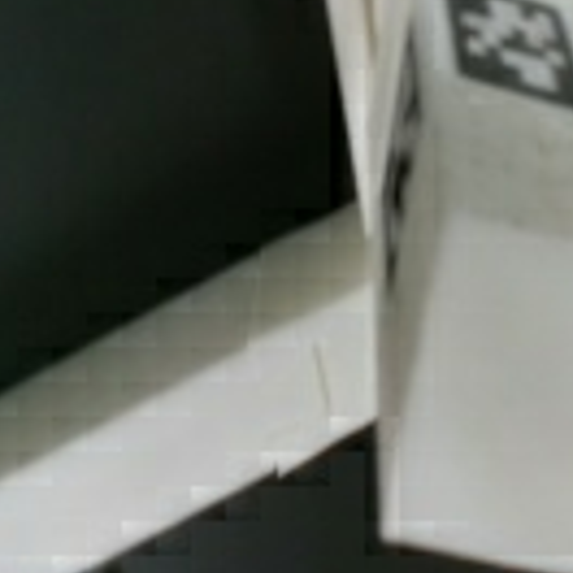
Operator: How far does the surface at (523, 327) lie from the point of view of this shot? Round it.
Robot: 3 in
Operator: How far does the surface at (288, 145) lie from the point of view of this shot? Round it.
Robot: 7 in
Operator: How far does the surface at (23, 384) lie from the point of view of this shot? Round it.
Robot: 8 in
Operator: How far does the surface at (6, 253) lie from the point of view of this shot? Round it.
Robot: 8 in
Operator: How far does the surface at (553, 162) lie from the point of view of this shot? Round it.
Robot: 3 in
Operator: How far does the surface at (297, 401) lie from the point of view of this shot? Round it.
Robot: 7 in
